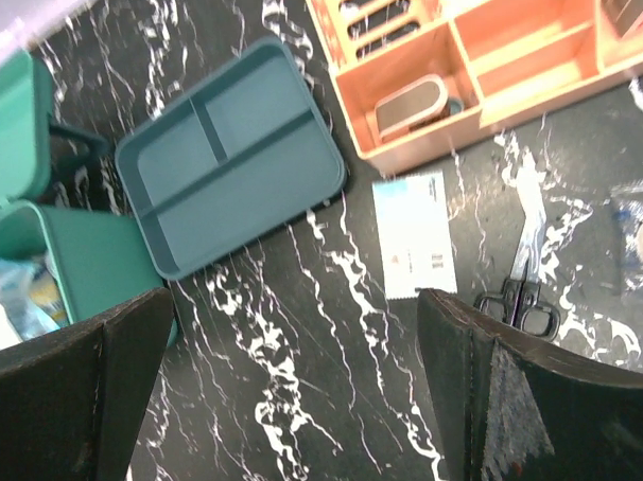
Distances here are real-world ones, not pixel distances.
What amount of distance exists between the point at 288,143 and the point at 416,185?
0.416 ft

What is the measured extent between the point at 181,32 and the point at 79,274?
0.272 metres

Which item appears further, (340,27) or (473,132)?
(340,27)

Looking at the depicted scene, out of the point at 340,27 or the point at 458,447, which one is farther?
the point at 340,27

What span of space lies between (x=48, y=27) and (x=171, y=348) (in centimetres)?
41.7

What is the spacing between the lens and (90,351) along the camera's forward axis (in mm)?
91

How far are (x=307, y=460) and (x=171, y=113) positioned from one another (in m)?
0.362

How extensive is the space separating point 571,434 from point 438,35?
27.4 cm

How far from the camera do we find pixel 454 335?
112 mm

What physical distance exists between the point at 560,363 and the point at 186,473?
459mm

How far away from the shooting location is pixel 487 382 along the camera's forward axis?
0.303ft

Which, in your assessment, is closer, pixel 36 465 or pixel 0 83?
pixel 36 465

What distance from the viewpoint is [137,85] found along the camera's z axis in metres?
0.456

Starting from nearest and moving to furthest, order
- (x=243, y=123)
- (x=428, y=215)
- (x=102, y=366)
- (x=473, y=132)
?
(x=102, y=366)
(x=473, y=132)
(x=428, y=215)
(x=243, y=123)

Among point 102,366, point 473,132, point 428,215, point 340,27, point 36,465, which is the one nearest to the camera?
point 36,465

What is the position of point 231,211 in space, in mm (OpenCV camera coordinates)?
(-89, -29, 413)

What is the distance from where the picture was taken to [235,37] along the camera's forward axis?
41.6 cm

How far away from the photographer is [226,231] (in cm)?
41.5

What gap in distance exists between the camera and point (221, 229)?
1.368 ft

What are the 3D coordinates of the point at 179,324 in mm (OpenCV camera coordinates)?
(-149, 89, 436)

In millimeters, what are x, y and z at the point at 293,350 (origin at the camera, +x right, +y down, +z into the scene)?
(-27, 104, 393)

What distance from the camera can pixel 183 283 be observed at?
43.4cm

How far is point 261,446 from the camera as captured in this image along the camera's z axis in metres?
0.404
